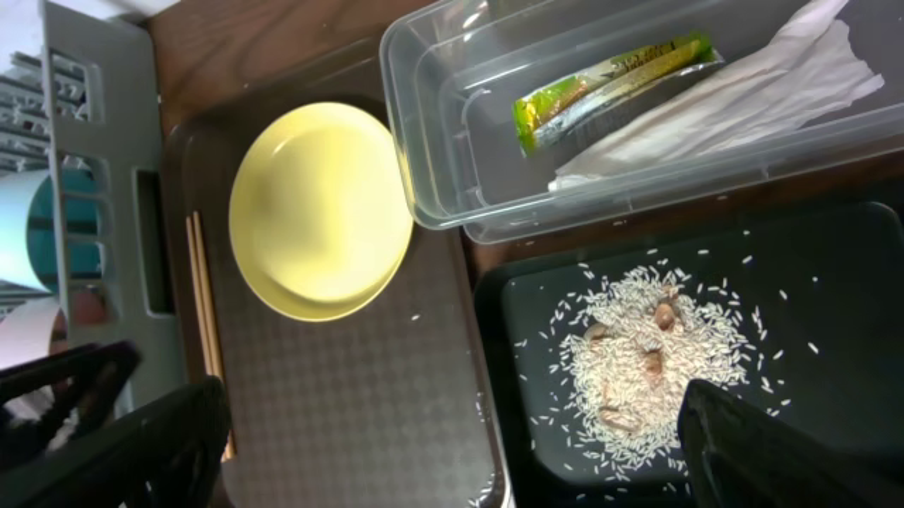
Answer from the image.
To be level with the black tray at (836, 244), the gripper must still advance 184 millimeters.
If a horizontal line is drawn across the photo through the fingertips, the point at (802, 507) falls below it.
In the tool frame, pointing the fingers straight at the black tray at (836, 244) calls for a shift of 236 millimeters right and 40 millimeters down.
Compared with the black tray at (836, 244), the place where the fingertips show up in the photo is lower.
